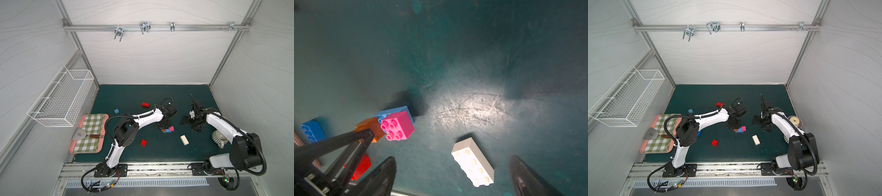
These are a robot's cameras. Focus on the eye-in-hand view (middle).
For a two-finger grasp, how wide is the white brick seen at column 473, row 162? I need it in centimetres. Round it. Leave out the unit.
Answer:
4
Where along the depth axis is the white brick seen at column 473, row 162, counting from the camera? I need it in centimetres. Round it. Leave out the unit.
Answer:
16
